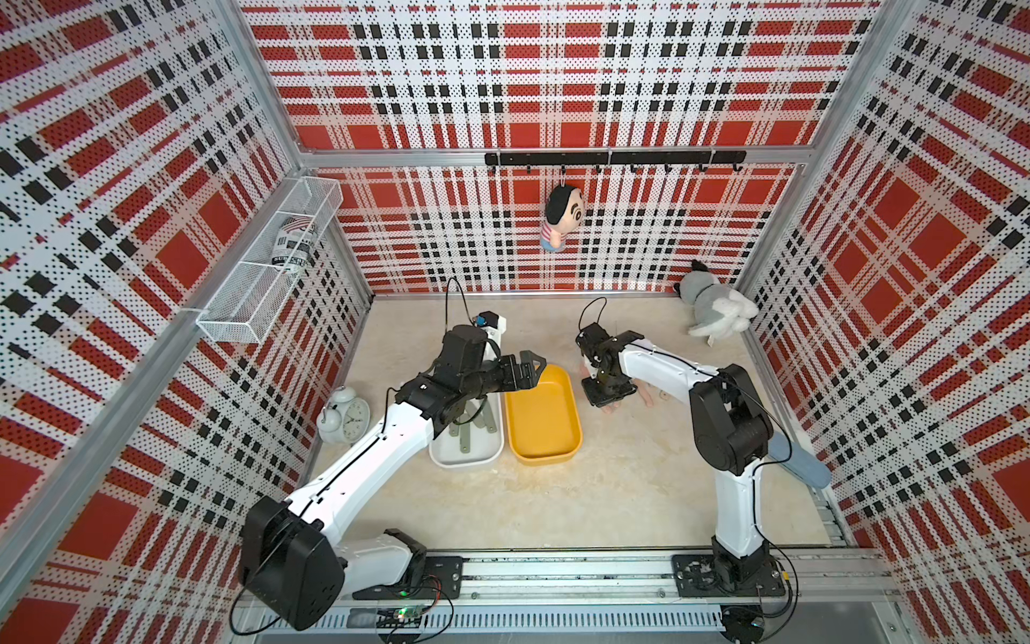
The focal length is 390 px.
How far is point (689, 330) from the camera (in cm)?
107.5
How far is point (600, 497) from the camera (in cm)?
85.6
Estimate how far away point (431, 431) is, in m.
0.541
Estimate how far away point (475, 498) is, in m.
0.857
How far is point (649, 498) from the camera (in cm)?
85.2
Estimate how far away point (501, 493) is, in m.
0.856
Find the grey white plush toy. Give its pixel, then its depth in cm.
(721, 311), 104.1 cm
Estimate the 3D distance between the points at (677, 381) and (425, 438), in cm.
37.6
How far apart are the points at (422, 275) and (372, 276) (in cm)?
15.4
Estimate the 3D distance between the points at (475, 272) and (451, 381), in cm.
69.6
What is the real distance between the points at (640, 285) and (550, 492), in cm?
72.0
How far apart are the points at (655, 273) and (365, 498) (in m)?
1.044
